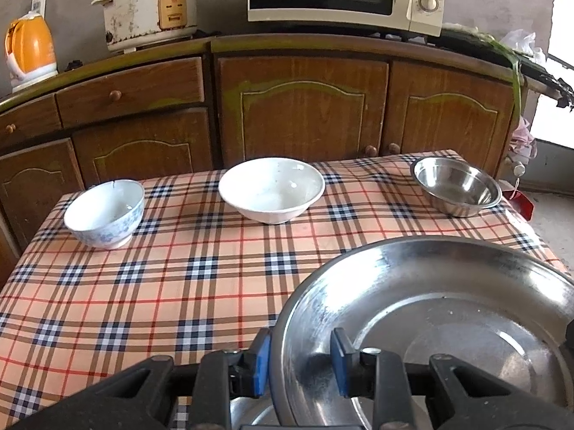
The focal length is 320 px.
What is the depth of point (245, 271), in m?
0.399
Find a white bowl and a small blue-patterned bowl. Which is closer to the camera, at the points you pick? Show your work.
White bowl: at (271, 189), depth ≈ 51.3 cm
Small blue-patterned bowl: at (104, 215), depth ≈ 43.9 cm
Comparison: 43.9 < 51.3
Closer: small blue-patterned bowl
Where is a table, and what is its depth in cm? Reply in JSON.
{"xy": [154, 295], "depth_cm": 36.4}
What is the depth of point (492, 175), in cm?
80.5
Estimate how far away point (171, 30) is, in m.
0.623
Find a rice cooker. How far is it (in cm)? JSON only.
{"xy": [150, 7], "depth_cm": 54.7}
